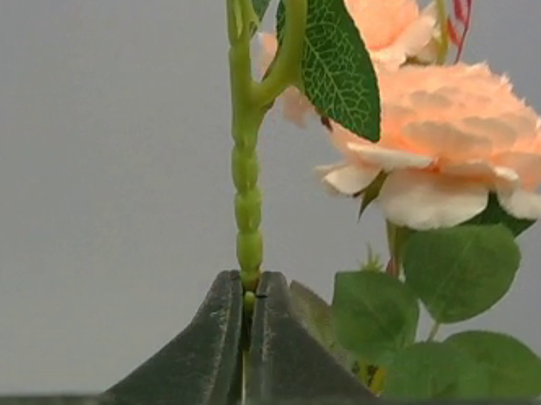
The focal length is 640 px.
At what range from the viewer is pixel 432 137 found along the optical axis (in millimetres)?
185

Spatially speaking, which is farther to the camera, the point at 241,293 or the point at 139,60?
the point at 139,60

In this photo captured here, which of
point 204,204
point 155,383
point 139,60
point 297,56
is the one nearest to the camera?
point 155,383

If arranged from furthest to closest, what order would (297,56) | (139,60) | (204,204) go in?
(204,204) > (139,60) > (297,56)

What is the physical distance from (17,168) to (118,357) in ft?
0.61

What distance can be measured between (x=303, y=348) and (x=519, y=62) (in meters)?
0.46

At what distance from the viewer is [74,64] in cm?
47.3

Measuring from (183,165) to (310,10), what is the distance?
387mm

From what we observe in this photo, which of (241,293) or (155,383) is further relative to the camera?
(241,293)

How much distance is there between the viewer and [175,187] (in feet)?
1.68

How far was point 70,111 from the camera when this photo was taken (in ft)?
1.59

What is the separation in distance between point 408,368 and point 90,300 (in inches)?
15.23

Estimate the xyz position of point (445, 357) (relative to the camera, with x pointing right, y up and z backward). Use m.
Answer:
(0.056, -0.050, -0.205)

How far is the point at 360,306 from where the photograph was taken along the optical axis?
212 millimetres

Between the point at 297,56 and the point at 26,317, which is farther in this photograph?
the point at 26,317

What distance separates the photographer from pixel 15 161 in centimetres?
49.4

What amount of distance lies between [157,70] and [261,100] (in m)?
0.37

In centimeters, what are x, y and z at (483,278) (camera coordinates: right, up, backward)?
(6.4, -2.3, -19.3)

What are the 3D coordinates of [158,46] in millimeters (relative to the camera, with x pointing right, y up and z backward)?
(-82, 115, -474)

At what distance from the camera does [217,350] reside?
98 millimetres

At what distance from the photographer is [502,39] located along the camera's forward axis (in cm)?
48.6

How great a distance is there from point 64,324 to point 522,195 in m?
0.45

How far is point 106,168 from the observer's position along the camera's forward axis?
50.2 centimetres
